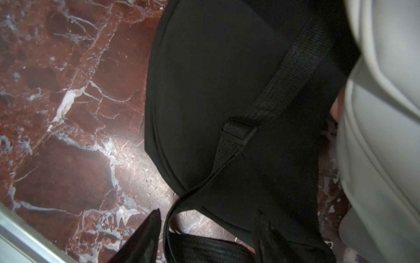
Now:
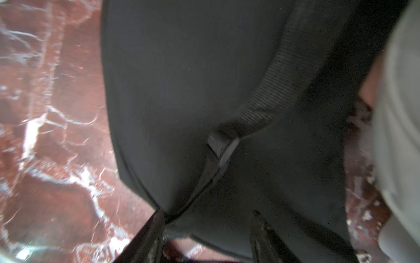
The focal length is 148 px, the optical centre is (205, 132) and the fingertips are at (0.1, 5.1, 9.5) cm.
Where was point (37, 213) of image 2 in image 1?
[52, 174]
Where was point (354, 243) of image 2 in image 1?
[321, 231]
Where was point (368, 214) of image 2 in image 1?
[332, 207]
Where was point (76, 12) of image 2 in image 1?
[132, 15]
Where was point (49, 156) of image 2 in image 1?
[79, 124]
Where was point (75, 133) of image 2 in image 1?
[108, 107]
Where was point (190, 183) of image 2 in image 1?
[204, 162]
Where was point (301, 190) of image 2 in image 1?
[285, 180]
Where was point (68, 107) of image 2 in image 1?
[107, 85]
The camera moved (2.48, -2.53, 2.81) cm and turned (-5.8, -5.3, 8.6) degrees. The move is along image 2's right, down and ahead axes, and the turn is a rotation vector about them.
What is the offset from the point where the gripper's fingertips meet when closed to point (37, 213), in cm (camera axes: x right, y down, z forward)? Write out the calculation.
Match in image 1: (52, 174)
Lens distortion: small
Without the rotation = (52, 174) rotated by (5.8, 5.3, -8.6) degrees = (87, 174)
Disparity in x = 87 - 37 = 50 px
Pixels from centre = 87 - 205 = -118 px
Depth = (focal length × move right - pixels from centre × move ahead) / disparity = (148 × 2.48 - (-118) × 2.81) / 50 = (367.04 - (-331.58)) / 50 = 698.62 / 50 = 14.0 cm
Right of the camera ≈ -16.0 cm
Down from the camera ≈ 7.2 cm
Offset = (right, down, depth) - fingertips = (-16.0, 7.2, 14.0) - (0.1, 5.1, 9.5) = (-16.1, 2.1, 4.5) cm
Would closing now pinch that exact spot? no
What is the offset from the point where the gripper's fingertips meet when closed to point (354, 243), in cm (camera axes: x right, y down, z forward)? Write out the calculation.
Match in image 1: (321, 231)
Lens distortion: small
Without the rotation = (321, 231) rotated by (5.8, 5.3, -8.6) degrees = (350, 198)
Disparity in y = 198 - 243 = -45 px
Pixels from centre = 198 - 132 = 66 px
Depth = (focal length × move down - pixels from centre × move ahead) / disparity = (148 × (-2.53) - 66 × 2.81) / (-45) = (-374.44 - 185.46) / (-45) = -559.9 / (-45) = 12.4 cm
Right of the camera ≈ 12.6 cm
Down from the camera ≈ 8.7 cm
Offset = (right, down, depth) - fingertips = (12.6, 8.7, 12.4) - (0.1, 5.1, 9.5) = (12.5, 3.6, 2.9) cm
Would closing now pinch that exact spot? no
